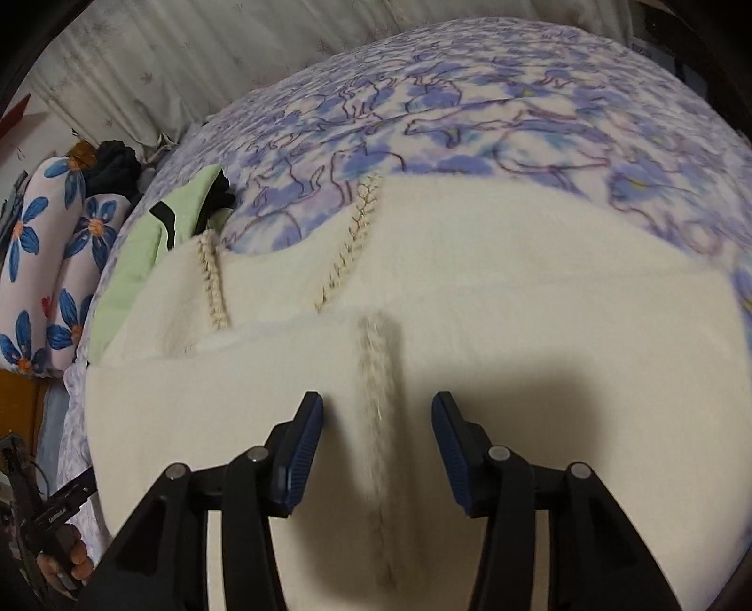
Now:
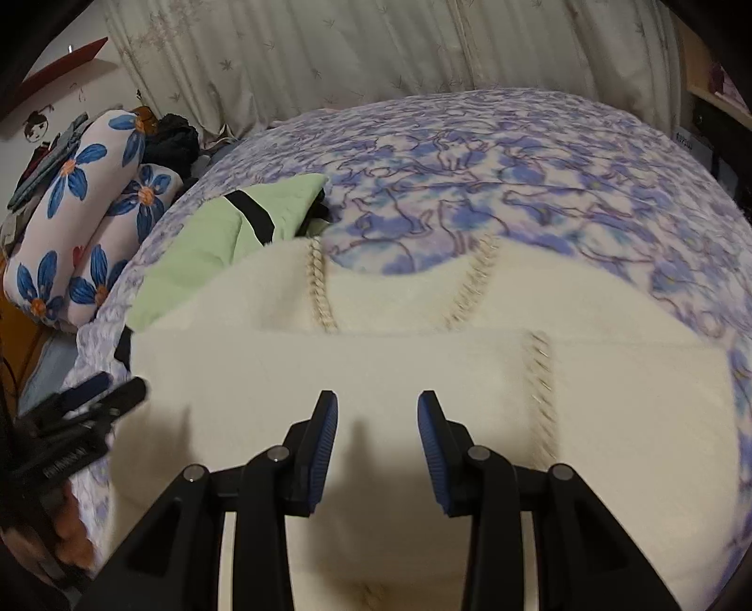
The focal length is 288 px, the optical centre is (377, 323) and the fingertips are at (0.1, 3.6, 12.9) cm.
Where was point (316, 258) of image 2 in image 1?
[207, 253]
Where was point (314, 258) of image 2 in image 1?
[205, 253]
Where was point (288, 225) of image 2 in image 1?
[185, 227]
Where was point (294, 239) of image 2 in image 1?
[190, 239]
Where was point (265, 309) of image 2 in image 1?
[168, 318]
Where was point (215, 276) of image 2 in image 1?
[138, 294]
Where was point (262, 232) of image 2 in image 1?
[170, 240]
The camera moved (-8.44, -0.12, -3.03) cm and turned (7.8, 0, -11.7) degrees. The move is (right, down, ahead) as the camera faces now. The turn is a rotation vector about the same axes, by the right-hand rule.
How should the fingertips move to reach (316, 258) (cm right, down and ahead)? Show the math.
Same point in image 1: (207, 253)
Lens distortion: too large to triangulate
Depth by eye: about 26.7 cm
Right of the camera: about -5.8 cm
Down from the camera: about -6.2 cm
Offset = (right, down, depth) - fingertips = (-5.8, -6.2, 26.7) - (0.1, 3.6, 12.9) = (-5.9, -9.8, 13.8) cm
Would the fingertips close on that exact spot? no
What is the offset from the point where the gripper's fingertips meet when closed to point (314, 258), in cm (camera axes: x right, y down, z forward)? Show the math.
Same point in image 1: (205, 253)
Lens distortion: too large to triangulate
Depth by eye: about 26.7 cm
Right of the camera: about -6.0 cm
Down from the camera: about -6.3 cm
Offset = (right, down, depth) - fingertips = (-6.0, -6.3, 26.7) - (0.1, 3.6, 12.9) = (-6.1, -9.9, 13.8) cm
Would the fingertips close on that exact spot? no
